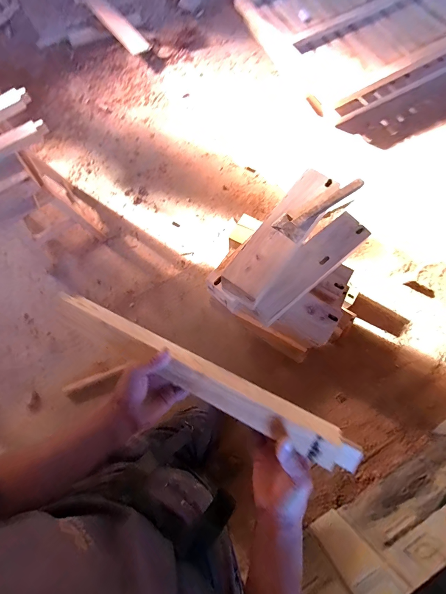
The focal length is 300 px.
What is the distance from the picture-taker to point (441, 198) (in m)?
1.705

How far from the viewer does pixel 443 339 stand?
1474 mm

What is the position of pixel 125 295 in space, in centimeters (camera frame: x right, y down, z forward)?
(-52.2, -0.8, 159.3)

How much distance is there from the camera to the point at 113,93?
2104 millimetres

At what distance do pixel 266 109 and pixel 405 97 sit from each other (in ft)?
2.978

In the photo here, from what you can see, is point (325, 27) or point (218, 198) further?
point (325, 27)

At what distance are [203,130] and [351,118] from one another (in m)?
0.951

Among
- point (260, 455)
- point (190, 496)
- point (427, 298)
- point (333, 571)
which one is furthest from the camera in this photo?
point (427, 298)

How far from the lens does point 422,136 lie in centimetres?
190.2

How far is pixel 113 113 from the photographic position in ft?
6.685

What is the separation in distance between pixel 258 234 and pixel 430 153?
5.652 feet

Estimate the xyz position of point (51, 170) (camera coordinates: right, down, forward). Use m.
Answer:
(-0.935, -0.692, 1.630)

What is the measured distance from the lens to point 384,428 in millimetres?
1358

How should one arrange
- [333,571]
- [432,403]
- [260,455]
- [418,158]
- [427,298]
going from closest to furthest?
[260,455], [333,571], [432,403], [427,298], [418,158]

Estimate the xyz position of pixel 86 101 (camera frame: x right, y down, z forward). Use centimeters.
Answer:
(-96.4, -137.9, 210.2)

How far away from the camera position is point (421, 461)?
1.106 m

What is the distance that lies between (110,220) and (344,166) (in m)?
1.432

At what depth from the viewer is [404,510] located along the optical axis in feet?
3.153

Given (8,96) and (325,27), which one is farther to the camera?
(325,27)

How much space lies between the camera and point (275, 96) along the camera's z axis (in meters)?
2.046

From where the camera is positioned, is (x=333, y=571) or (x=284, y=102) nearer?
(x=333, y=571)

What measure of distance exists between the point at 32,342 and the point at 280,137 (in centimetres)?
187.6

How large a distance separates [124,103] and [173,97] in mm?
341
